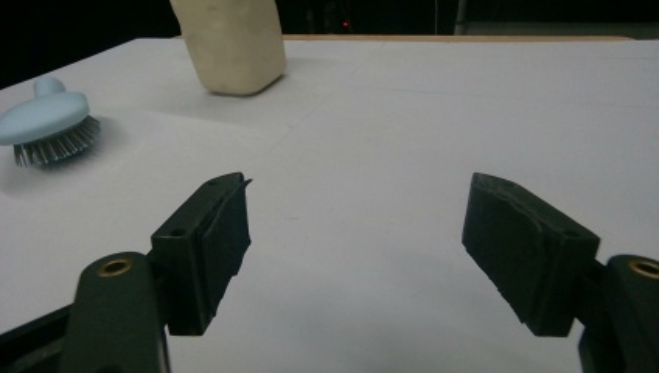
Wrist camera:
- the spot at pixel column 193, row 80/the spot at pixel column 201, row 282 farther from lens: The spot at pixel column 193, row 80.
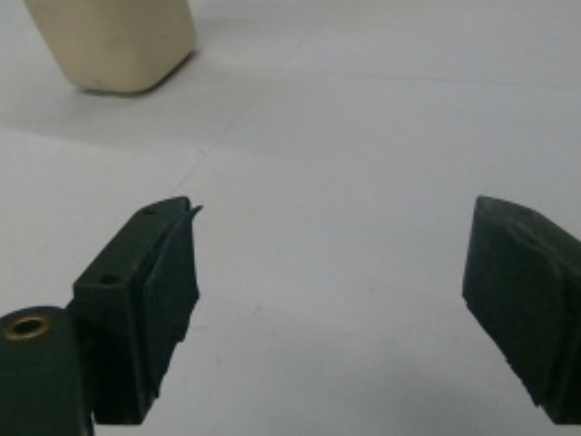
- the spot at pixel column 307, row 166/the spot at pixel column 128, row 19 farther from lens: The spot at pixel column 128, row 19.
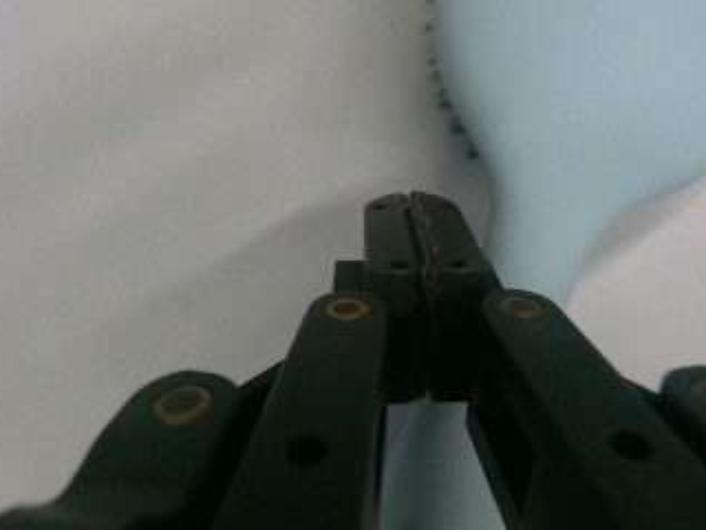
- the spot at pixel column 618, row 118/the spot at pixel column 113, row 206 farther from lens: The spot at pixel column 113, row 206.
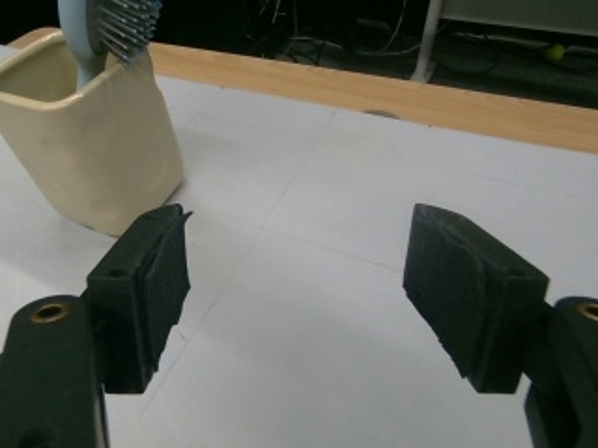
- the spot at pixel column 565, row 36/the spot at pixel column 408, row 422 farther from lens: The spot at pixel column 565, row 36.
